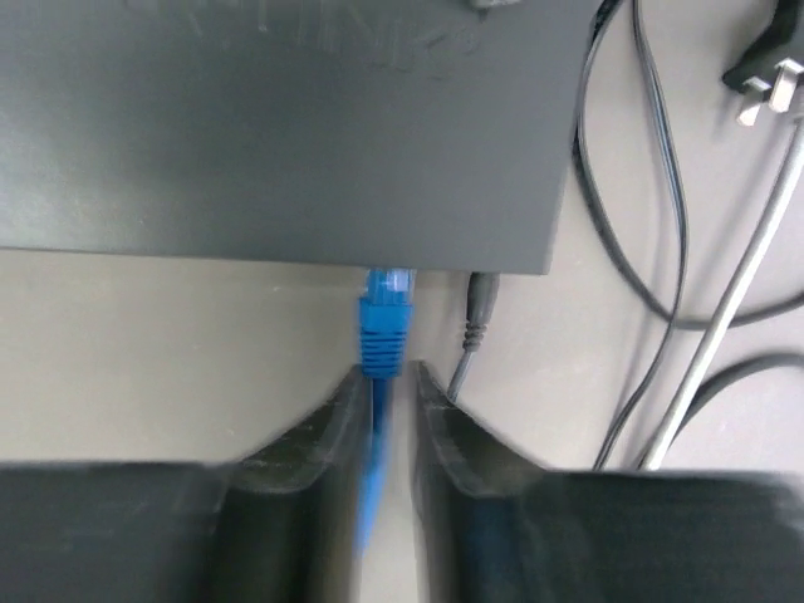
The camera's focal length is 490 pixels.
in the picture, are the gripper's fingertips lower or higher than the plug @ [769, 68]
Lower.
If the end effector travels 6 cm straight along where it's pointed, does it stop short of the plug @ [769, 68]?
Yes.
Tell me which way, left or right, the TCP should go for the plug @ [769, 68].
right
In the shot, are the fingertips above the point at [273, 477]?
Yes.
